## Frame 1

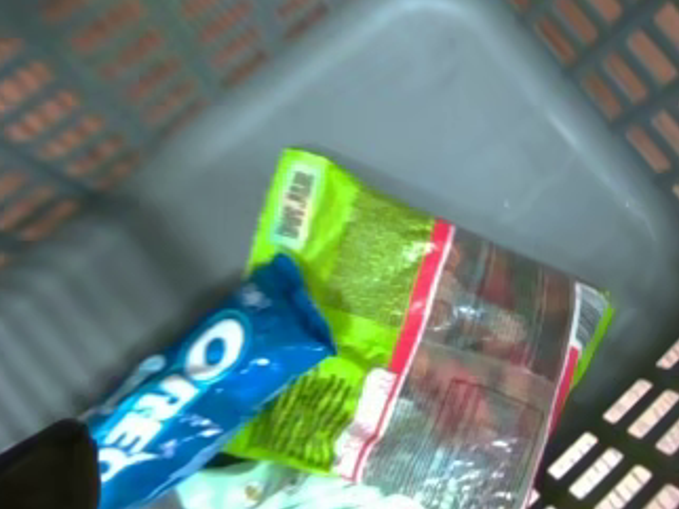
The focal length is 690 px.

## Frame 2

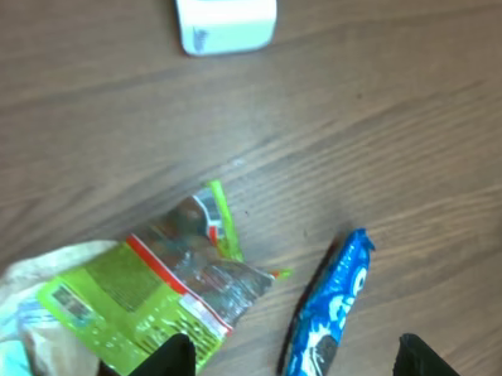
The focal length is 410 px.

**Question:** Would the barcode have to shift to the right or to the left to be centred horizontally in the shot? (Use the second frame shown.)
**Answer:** right

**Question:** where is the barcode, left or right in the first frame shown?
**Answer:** right

